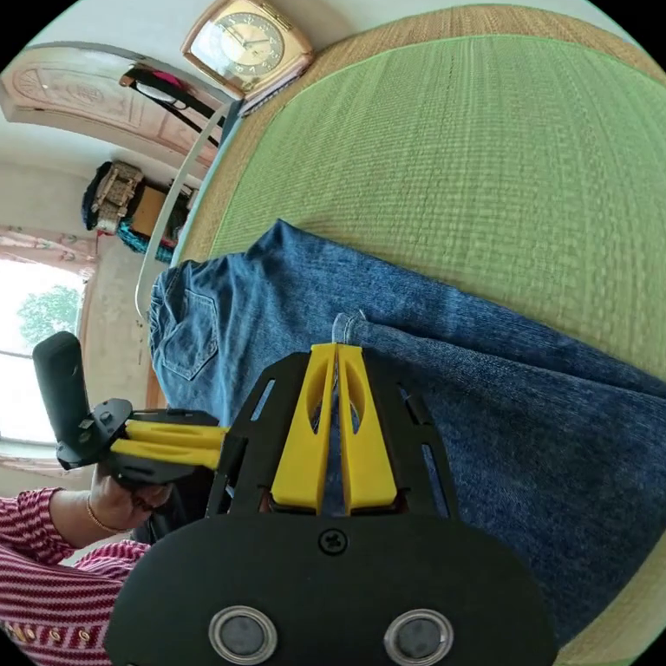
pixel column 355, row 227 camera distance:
0.278 m.
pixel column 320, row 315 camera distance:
0.255 m.
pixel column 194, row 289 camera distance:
0.455 m.
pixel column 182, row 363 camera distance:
0.420 m.
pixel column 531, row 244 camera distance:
0.155 m.
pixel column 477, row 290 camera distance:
0.179 m.
